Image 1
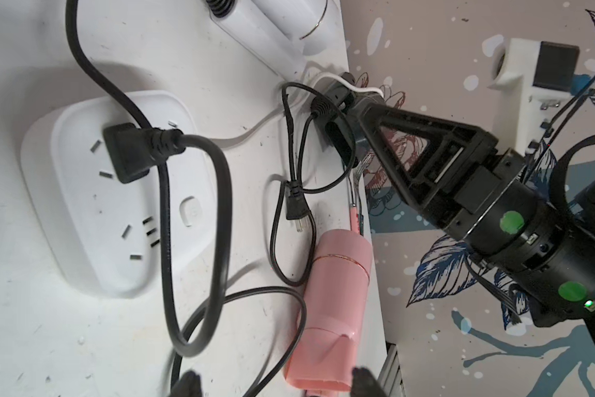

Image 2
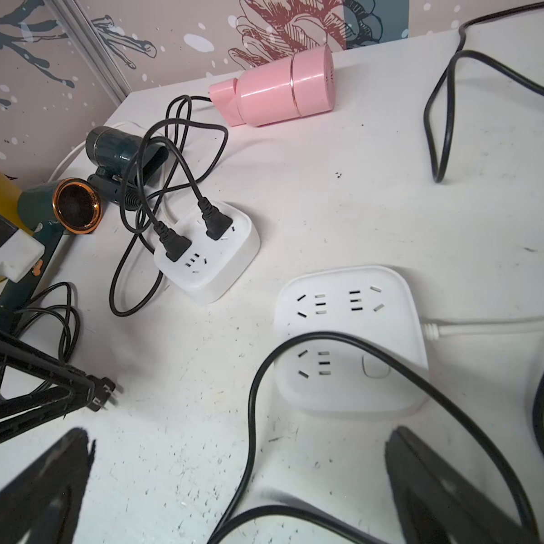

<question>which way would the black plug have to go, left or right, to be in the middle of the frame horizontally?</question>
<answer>right</answer>
